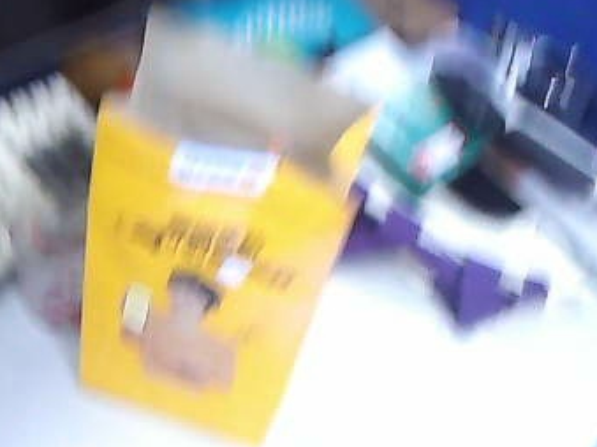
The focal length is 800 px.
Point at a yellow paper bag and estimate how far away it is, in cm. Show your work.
Position in the image: (228, 157)
Opposite edges: (91, 184), (327, 277)
Span in the image = sqrt((327 - 91)^2 + (277 - 184)^2) = 254 px
Real span: about 14.5 cm
Distance = focal length * real span / span in the image = 800 * 14.5 / 254 = 45.7 cm
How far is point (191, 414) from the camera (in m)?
0.601
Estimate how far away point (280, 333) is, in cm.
50.2
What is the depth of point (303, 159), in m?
0.508
